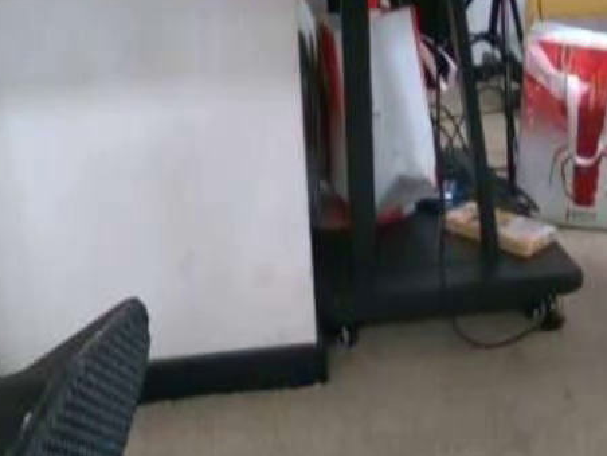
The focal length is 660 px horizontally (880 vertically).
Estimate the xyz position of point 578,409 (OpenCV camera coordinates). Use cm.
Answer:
(36.9, 18.3, 84.7)

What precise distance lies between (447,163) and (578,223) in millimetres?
305

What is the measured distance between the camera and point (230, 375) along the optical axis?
950 mm

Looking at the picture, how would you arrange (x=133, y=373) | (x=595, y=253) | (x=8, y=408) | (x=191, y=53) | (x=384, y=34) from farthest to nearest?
1. (x=595, y=253)
2. (x=384, y=34)
3. (x=191, y=53)
4. (x=133, y=373)
5. (x=8, y=408)

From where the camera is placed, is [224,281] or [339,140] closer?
[224,281]

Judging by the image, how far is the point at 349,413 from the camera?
895 millimetres

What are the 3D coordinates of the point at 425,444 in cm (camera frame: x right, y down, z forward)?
(15.7, 20.7, 82.3)

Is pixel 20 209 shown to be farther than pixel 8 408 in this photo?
Yes

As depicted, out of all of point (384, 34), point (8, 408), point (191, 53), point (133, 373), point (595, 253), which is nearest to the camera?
point (8, 408)

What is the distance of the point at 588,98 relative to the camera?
4.183 feet

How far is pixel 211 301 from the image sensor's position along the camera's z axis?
36.48 inches

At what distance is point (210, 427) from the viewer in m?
0.90

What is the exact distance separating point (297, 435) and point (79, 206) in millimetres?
365

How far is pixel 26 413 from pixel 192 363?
87.4 cm

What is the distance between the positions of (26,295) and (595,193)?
1.06 m

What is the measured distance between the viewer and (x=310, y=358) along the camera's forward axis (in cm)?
94.9

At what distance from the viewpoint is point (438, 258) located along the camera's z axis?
3.529 ft

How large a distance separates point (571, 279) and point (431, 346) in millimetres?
232

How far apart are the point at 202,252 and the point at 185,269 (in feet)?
0.10

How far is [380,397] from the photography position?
918mm

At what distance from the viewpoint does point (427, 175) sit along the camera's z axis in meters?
1.13

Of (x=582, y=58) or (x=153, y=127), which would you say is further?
(x=582, y=58)

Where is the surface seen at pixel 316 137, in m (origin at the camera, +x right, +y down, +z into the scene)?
(0.027, -0.118, 1.165)
